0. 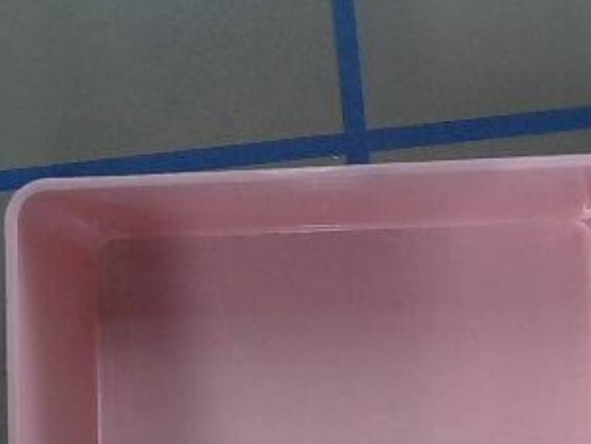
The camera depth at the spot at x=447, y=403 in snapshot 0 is 0.405 m.
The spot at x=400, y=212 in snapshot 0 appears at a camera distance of 0.384 m.
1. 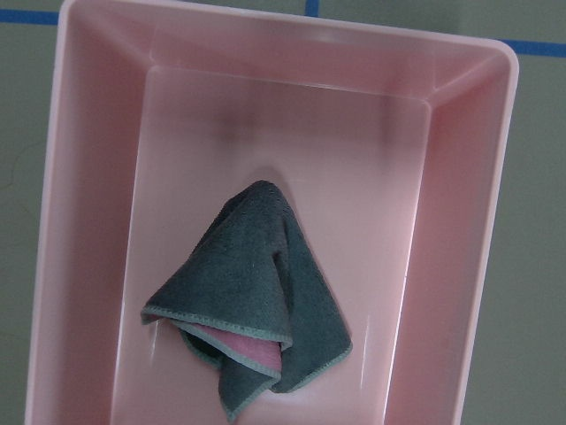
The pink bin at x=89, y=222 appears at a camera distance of 0.268 m.
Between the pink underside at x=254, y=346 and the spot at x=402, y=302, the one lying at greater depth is the spot at x=402, y=302.
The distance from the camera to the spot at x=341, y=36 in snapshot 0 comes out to 0.426 m.
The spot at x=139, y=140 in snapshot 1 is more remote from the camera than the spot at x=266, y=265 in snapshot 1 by 0.045 m.
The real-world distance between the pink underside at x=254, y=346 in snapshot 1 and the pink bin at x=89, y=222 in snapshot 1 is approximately 0.137 m.
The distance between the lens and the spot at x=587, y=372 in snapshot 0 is 0.409 m.
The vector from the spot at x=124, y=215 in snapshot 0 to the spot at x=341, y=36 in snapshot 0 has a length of 0.138 m.
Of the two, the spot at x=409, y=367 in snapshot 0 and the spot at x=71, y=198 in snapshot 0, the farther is the spot at x=409, y=367 in snapshot 0.
